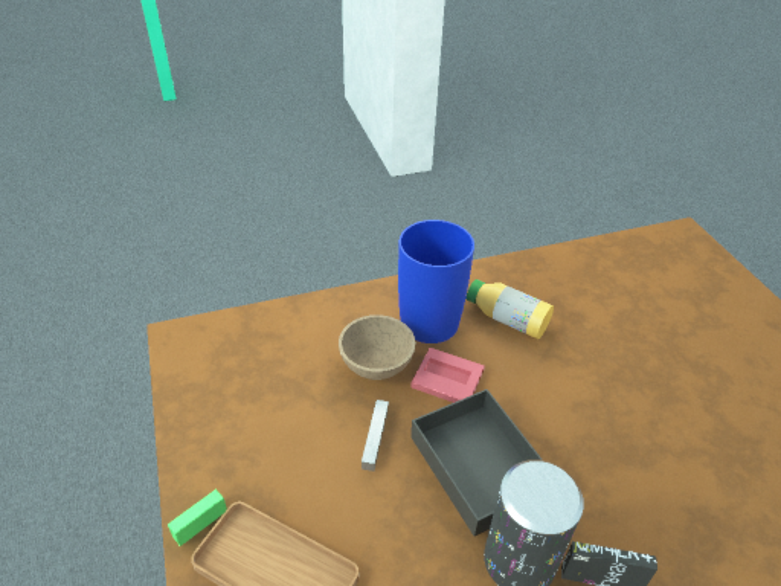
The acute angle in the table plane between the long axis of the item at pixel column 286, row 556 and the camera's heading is 63°.
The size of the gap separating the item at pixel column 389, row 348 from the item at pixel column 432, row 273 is 0.6 inches.
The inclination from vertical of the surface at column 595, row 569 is 0°.
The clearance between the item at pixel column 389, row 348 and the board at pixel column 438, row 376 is 0.6 inches.
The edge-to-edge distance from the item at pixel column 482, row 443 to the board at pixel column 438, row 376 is 0.2 inches.
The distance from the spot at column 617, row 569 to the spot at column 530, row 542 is 4.3 inches.
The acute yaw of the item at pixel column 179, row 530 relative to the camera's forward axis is 44°.
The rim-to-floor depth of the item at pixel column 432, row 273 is 5.0 inches.
